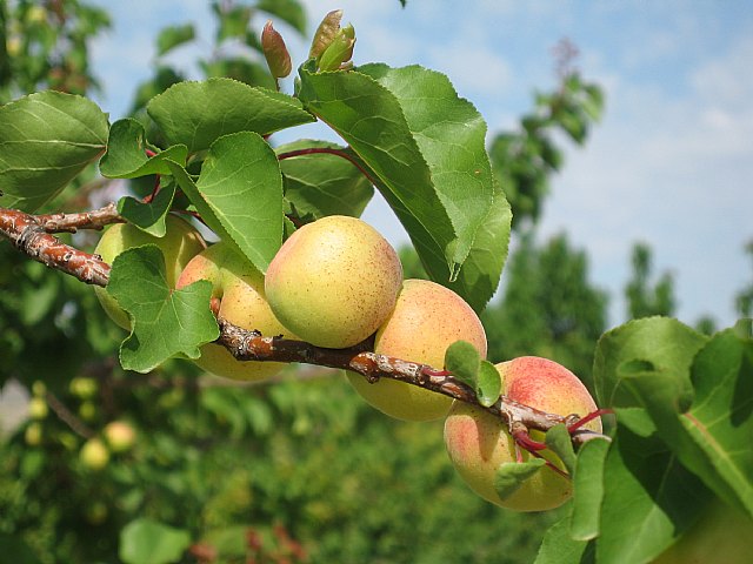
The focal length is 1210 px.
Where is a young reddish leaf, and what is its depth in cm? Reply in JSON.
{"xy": [275, 52], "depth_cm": 38.9}
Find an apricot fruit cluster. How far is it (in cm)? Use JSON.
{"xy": [385, 310], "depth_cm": 35.9}
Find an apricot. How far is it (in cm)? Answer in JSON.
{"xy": [497, 443], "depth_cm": 34.4}
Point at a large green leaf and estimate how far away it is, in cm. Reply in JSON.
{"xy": [422, 166], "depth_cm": 35.2}
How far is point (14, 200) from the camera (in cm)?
40.6
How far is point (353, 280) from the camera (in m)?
0.350
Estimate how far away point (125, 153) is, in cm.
38.1
